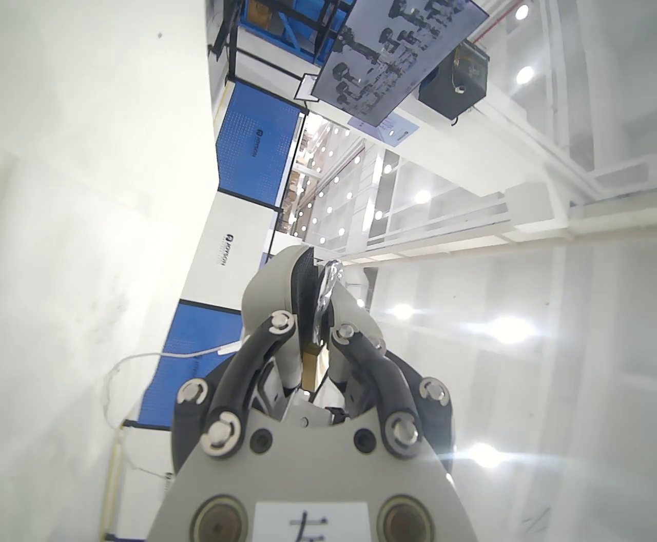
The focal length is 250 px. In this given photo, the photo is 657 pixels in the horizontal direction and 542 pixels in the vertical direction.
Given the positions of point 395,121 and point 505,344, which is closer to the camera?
point 395,121

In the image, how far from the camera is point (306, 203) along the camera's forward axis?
10.733m

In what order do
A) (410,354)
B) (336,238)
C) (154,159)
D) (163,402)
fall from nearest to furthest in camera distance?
(154,159), (163,402), (410,354), (336,238)

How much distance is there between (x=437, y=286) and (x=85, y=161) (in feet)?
27.324

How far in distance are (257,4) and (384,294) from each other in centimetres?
876.0

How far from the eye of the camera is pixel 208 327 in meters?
3.049

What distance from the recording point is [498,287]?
19.555 feet

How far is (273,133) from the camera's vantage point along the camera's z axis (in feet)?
10.737

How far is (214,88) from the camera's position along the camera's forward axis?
8.866 ft

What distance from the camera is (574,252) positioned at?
15.167 feet

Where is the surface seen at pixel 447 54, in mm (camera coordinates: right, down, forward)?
(968, -1636, 1729)

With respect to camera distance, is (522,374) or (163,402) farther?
(522,374)

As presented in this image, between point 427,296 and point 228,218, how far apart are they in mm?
6745

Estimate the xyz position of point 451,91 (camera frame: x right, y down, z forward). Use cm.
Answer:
(155.2, -210.2, 273.1)

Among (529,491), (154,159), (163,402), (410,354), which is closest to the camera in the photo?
(154,159)

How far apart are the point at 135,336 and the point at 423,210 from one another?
8476 millimetres

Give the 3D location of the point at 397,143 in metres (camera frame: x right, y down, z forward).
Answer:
(1.179, -1.928, 3.645)

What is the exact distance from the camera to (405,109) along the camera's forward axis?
9.842 feet

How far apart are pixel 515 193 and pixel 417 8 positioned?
3.763m

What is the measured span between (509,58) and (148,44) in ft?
25.463

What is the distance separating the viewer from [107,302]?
240 millimetres

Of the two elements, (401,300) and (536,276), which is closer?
(536,276)

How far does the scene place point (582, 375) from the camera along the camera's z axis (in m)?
4.170
